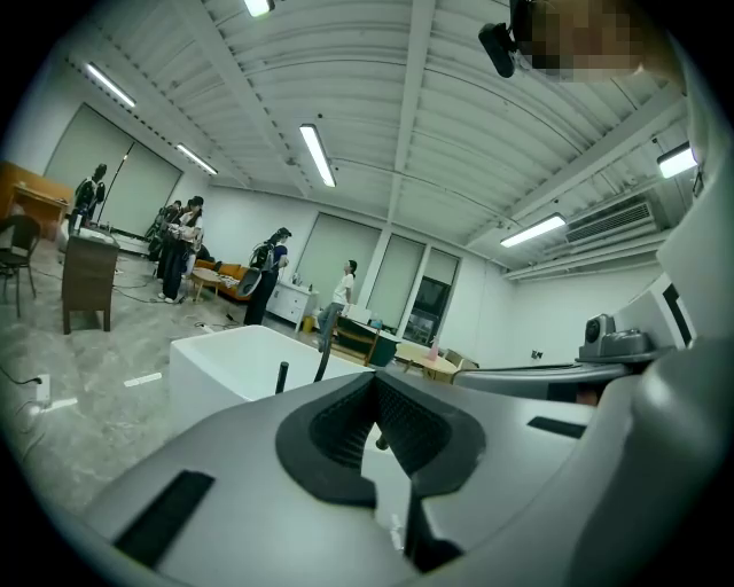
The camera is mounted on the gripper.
**Question:** Which is nearer to us in this shot, pixel (x=343, y=289) or pixel (x=475, y=325)?
**Answer:** pixel (x=343, y=289)

**Question:** For this image, determine the depth of pixel (x=360, y=361).
**Answer:** 7.6 feet

**Question:** Depth reading at pixel (x=341, y=202)?
**Answer:** 10.9 feet

